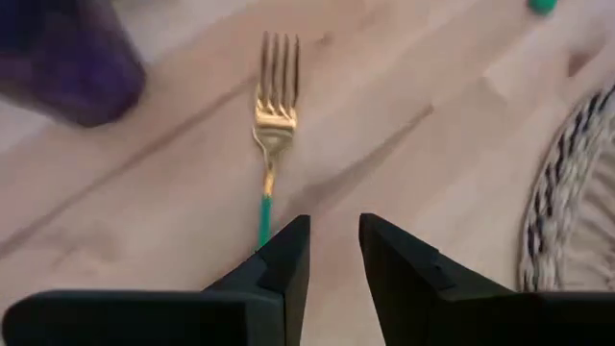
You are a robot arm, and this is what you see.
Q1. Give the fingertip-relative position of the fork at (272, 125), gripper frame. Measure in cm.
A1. left 3.3, then up 2.0, then forward 9.1

